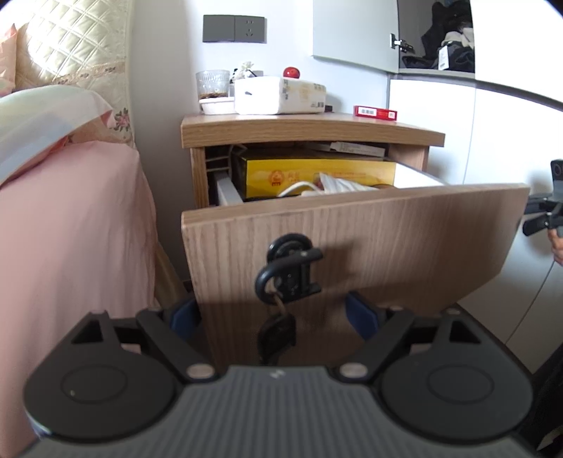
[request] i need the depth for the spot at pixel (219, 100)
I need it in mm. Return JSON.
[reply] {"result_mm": 393}
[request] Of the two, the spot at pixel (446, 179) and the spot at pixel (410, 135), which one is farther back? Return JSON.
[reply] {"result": "spot at pixel (446, 179)"}
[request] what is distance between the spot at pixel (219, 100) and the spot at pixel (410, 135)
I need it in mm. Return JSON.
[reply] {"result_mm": 313}
